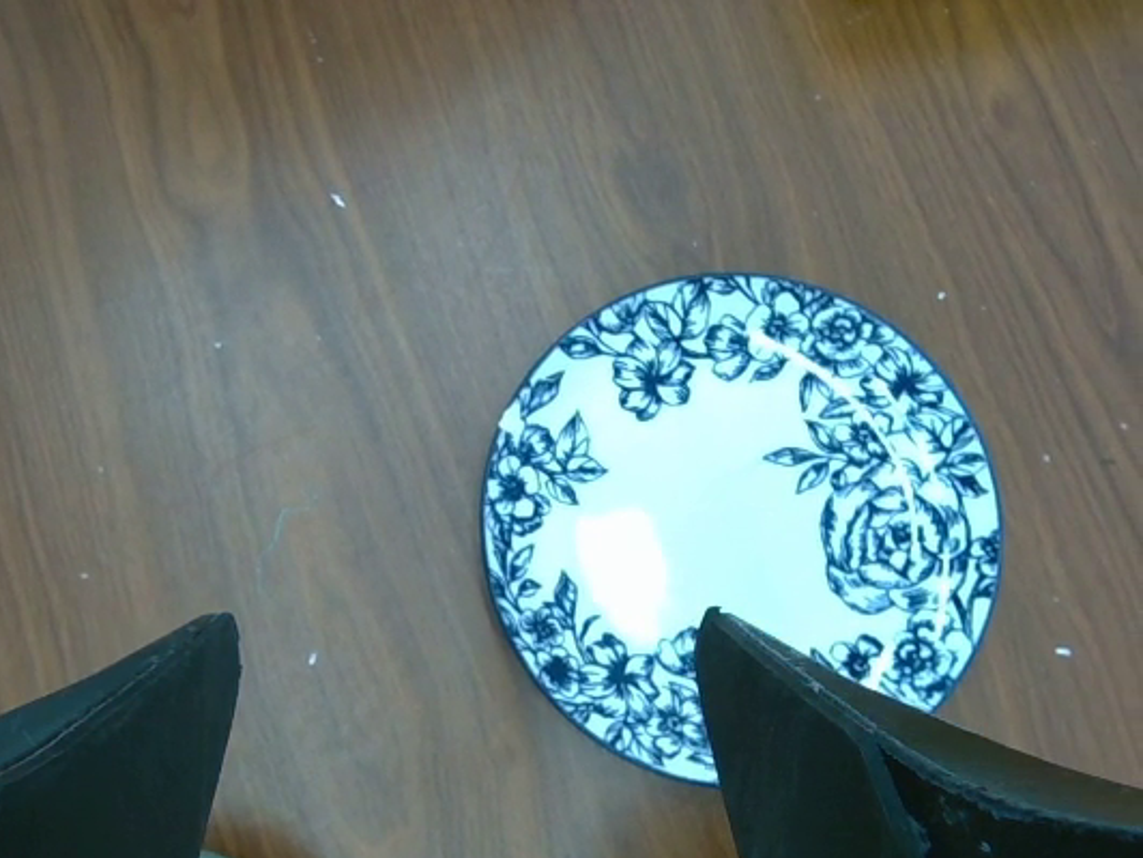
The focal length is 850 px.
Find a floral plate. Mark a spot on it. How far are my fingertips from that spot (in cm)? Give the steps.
Where the fingertips would meet: at (464, 631), depth ≈ 14.9 cm
Floral plate: at (735, 441), depth ≈ 37.0 cm
Ahead = object depth − fingertip depth = 37.0 − 14.9 = 22.1 cm
Right of the fingertips ≈ 11.7 cm
Down from the fingertips ≈ -5.6 cm
Straight-line distance = √(ahead² + right² + down²) = √(22.1² + 11.7² + (-5.6)²) = 25.6 cm
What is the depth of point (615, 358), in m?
0.370
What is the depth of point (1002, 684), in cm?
36.4
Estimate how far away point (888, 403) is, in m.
0.365
